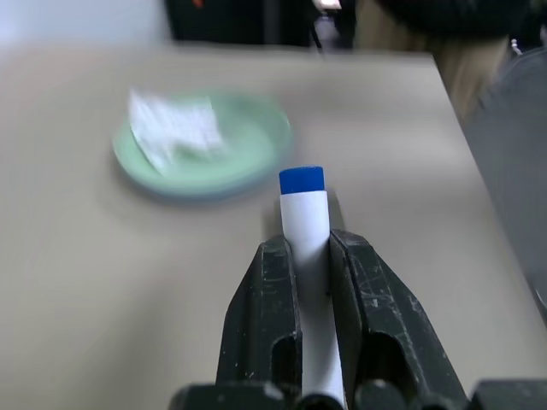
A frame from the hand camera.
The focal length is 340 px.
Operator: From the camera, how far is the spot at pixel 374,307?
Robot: Around 2.5 in.
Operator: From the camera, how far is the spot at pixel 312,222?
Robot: Around 3.6 in.
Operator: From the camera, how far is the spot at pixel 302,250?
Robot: Around 3.6 in.
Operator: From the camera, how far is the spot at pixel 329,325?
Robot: Around 3.6 in.
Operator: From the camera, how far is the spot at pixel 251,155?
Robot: Around 13.3 in.
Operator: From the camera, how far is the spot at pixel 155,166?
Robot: Around 12.7 in.
